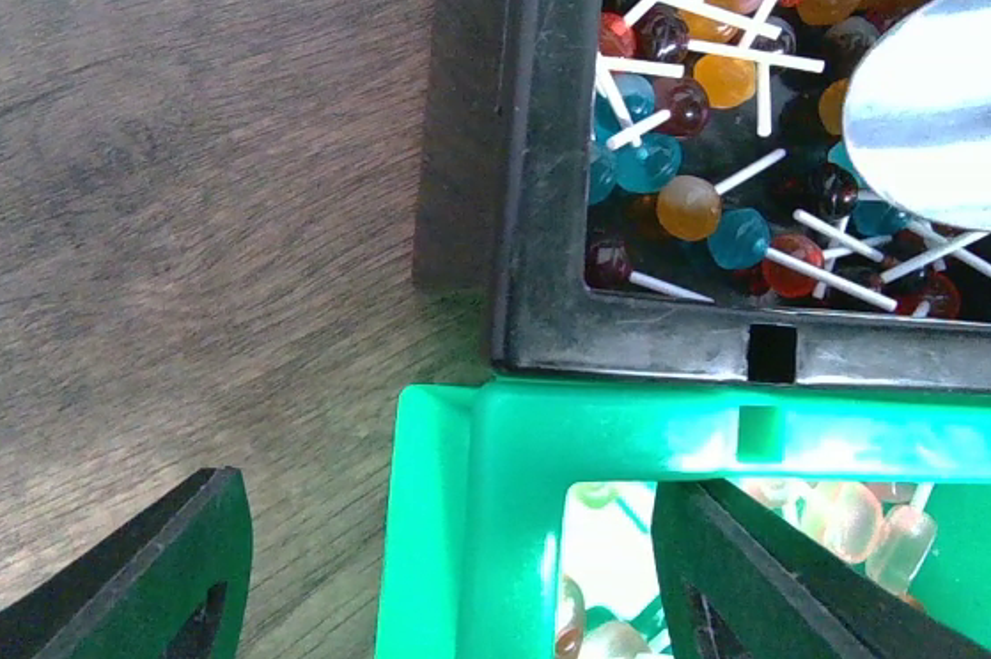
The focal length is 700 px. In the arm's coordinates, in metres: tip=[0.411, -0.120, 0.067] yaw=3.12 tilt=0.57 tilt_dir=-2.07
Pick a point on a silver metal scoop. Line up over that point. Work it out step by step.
Silver metal scoop: pixel (928, 96)
Where the gripper would land: (453, 507)
Error right in the picture ≈ 0.100 m
Error up in the picture ≈ 0.066 m
Picture right, in the arm's axes = (cos(yaw), sin(yaw)) = (cos(3.12), sin(3.12)) = (-1.000, 0.022)
Picture up, in the arm's axes = (-sin(yaw), cos(yaw)) = (-0.022, -1.000)
Move = error right × picture right + error up × picture up = 0.100 × (-1.000, 0.022) + 0.066 × (-0.022, -1.000) = (-0.101, -0.064) m
Goal = tip + move = (0.411, -0.120) + (-0.101, -0.064) = (0.310, -0.184) m
Distance to move = √((-0.101)² + (-0.064)²) = 0.120 m
Lined up already (within 0.02 m)? 0.120 ≥ 0.02, so no
